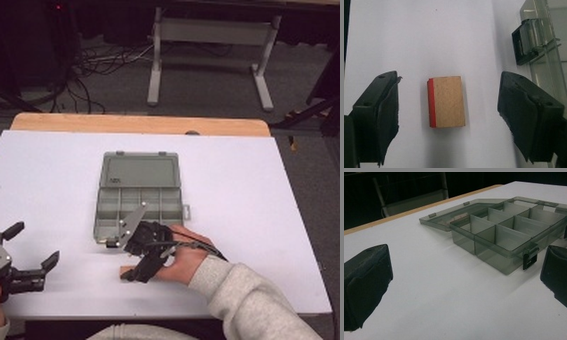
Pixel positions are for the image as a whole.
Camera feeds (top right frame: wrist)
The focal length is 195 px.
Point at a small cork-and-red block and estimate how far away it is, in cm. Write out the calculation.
Position in the image: (447, 101)
Endpoints: (444, 77), (447, 127)
Apparent size = sqrt((447 - 444)^2 + (127 - 77)^2) = 50 px
Physical size ≈ 3.5 cm
Distance = focal length * physical size / apparent size = 195 * 3.5 / 50 = 13.7 cm
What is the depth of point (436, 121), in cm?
13.3
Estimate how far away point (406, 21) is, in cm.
17.0
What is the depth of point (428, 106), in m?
0.152
